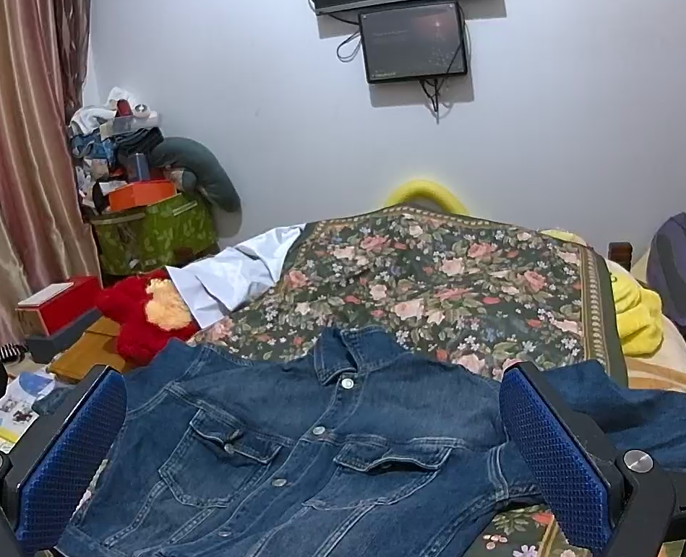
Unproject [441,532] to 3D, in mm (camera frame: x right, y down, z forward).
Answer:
(78, 197, 296)

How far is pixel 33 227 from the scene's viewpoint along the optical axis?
165.3 centimetres

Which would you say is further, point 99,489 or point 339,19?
point 339,19

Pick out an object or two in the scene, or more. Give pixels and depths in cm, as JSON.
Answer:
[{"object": "backpack", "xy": [684, 276], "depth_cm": 131.9}]

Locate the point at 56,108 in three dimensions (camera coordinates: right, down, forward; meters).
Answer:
(-1.380, -0.794, 1.698)

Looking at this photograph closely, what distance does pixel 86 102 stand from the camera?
78.97 inches

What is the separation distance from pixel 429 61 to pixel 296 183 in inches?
31.89

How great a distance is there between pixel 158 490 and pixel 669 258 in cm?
179.2

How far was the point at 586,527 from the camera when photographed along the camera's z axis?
7.1 cm

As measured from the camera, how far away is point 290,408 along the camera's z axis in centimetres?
63.1

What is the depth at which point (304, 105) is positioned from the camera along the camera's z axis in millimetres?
1811

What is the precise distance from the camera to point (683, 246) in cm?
135.9

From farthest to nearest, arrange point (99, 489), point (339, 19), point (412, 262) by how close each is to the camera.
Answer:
point (339, 19), point (412, 262), point (99, 489)

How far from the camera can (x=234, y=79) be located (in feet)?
6.045

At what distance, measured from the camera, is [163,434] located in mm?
550

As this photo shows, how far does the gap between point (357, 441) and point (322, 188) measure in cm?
155.0

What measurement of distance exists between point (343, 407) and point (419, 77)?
4.590ft

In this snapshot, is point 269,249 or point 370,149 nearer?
point 269,249
